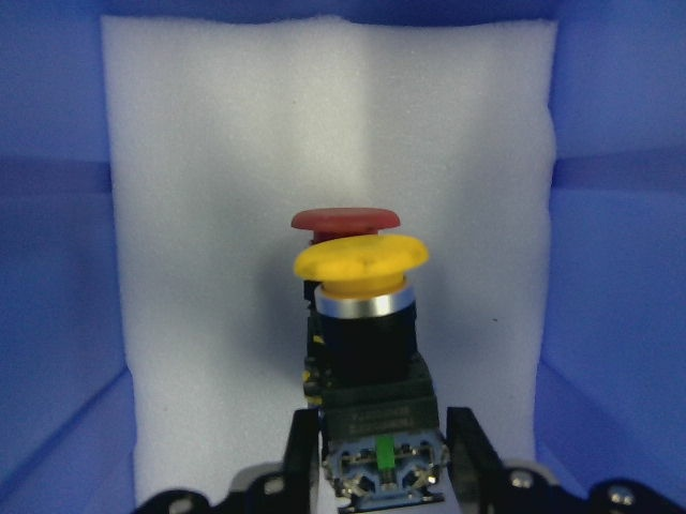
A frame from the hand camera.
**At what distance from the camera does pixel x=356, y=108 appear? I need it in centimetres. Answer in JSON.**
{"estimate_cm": 19.9}

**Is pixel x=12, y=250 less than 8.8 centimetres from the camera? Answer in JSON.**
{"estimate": false}

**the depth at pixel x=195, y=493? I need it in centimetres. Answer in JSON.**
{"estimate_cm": 10.7}

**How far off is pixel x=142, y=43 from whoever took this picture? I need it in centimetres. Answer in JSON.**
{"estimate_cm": 19.2}

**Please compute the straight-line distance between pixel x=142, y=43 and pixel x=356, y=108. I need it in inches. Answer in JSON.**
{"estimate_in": 3.4}

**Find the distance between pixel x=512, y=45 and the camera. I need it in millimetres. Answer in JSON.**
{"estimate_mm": 197}

